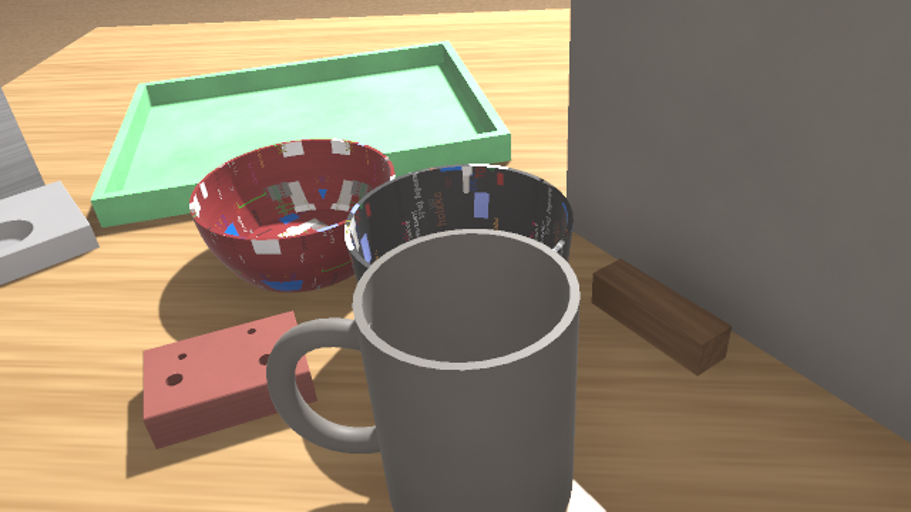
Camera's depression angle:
35°
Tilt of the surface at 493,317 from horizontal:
90°
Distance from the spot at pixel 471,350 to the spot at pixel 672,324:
9.4 centimeters
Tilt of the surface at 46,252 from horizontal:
90°
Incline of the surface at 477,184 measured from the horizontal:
86°
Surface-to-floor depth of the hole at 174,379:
0.5 centimeters
